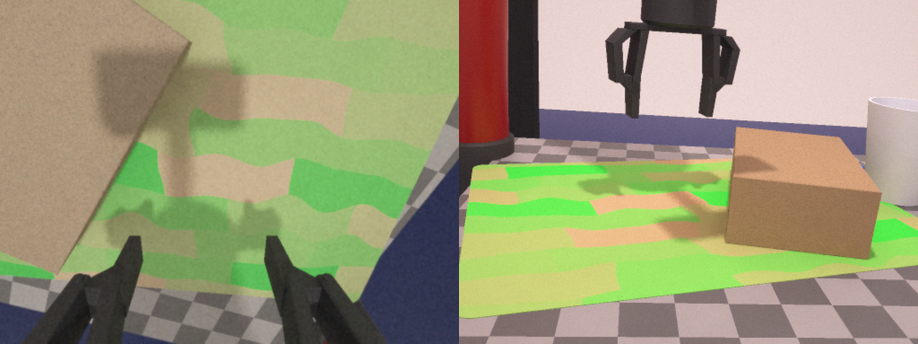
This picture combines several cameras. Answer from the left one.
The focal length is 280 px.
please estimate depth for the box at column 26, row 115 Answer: 14.4 cm
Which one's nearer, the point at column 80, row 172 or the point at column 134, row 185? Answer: The point at column 80, row 172
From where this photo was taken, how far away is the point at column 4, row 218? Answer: 16.8 cm
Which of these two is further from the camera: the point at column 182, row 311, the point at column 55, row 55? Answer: The point at column 182, row 311
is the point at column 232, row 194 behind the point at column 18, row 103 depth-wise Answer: Yes
